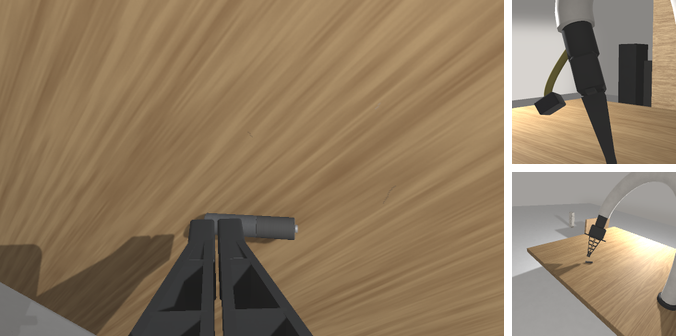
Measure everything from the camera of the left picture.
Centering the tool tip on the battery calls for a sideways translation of 22 mm to the right.
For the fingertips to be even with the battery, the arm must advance 22 mm.
